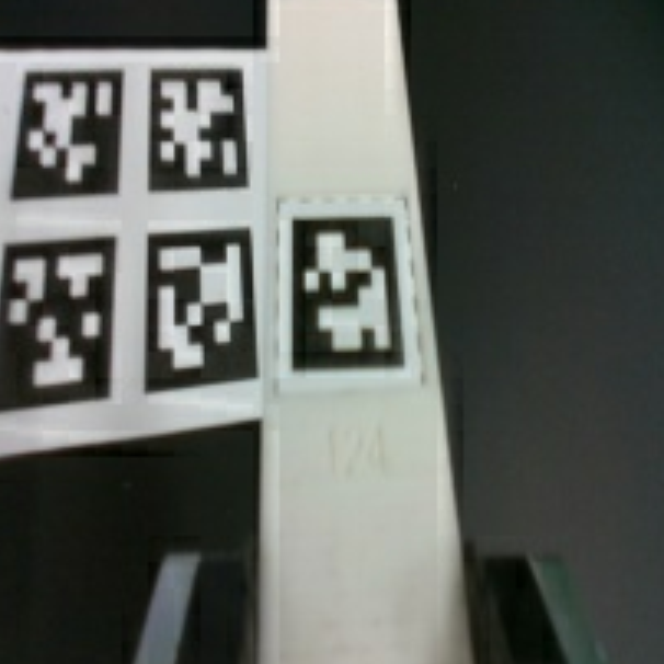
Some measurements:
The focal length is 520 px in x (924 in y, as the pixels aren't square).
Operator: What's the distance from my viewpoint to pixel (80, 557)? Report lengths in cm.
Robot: Roughly 19.7 centimetres.
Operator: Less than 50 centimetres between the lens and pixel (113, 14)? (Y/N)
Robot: Y.
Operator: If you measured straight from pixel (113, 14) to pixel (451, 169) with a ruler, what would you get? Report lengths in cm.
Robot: Roughly 19.0 centimetres.
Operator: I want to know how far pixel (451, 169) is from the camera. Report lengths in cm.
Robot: Roughly 27.9 centimetres.
